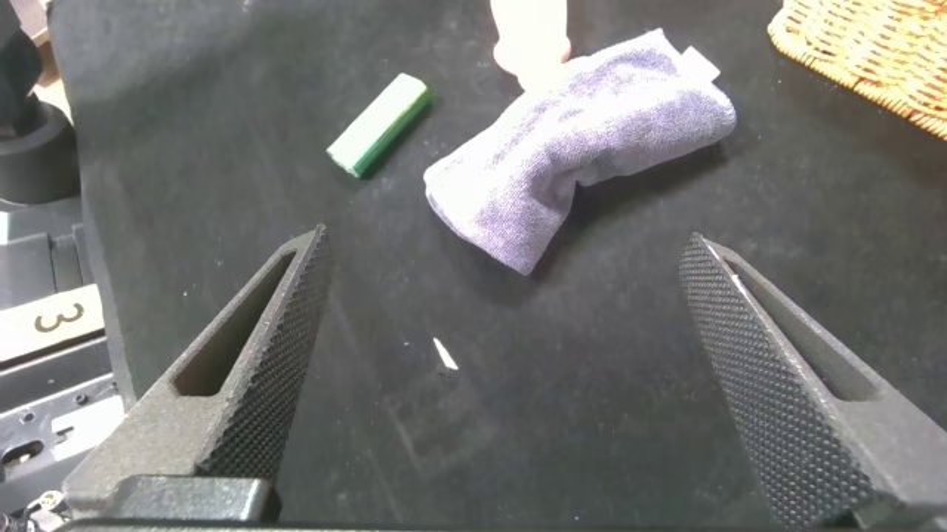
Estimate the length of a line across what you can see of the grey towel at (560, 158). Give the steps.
True size ≈ 16.4 cm
Edges: (455, 232), (691, 68)
Apparent size = √((691 − 455)² + (232 − 68)²) = 287 px
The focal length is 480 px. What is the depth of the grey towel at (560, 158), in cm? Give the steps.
Depth = focal length × true size ÷ apparent size = 480 × 16.4 ÷ 287 = 27.4 cm
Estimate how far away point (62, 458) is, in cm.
35.2
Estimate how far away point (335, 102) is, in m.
0.38
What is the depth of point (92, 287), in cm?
41.9
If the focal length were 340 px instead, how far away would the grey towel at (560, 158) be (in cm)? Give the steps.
Depth = focal length × true size ÷ apparent size = 340 × 16.4 ÷ 287 = 19.4 cm
